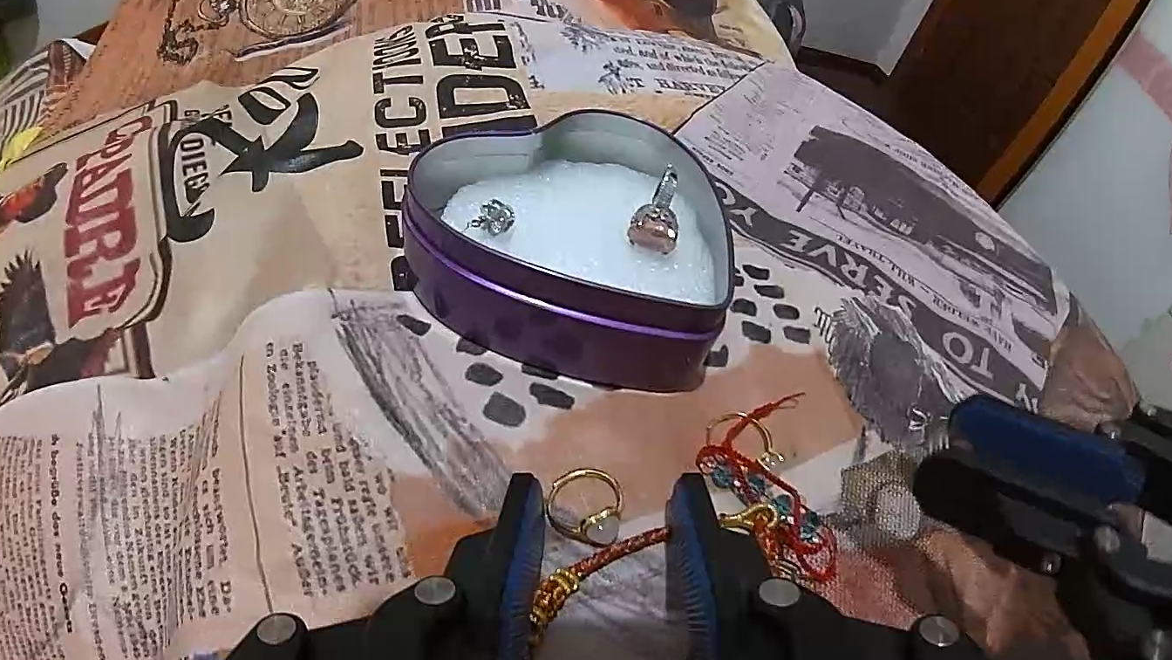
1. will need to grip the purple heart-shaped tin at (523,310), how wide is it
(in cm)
About 9.2 centimeters.
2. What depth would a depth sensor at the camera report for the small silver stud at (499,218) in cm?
About 14.7 centimeters from the camera.
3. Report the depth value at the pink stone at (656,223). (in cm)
Approximately 15.7 centimeters.
